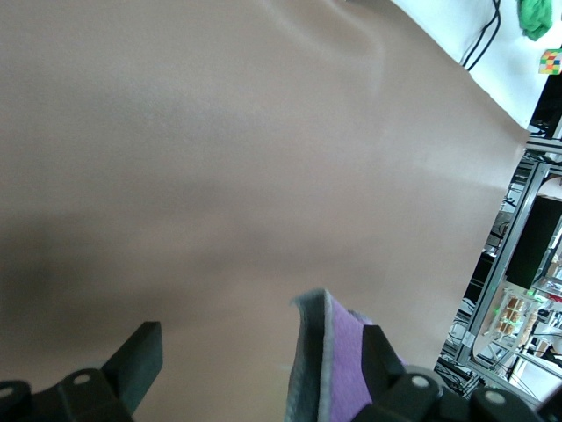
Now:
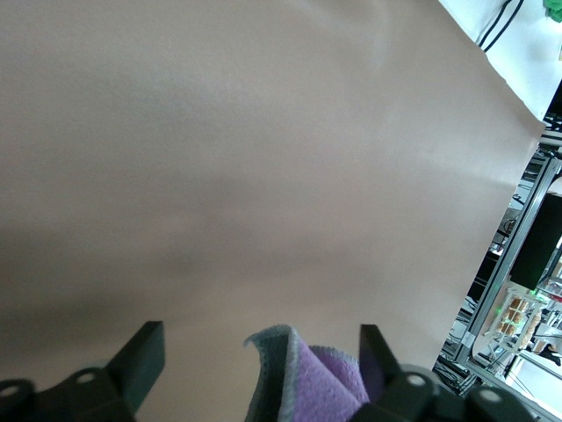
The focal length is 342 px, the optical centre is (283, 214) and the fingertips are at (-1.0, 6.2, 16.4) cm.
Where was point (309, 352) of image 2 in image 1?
[343, 309]
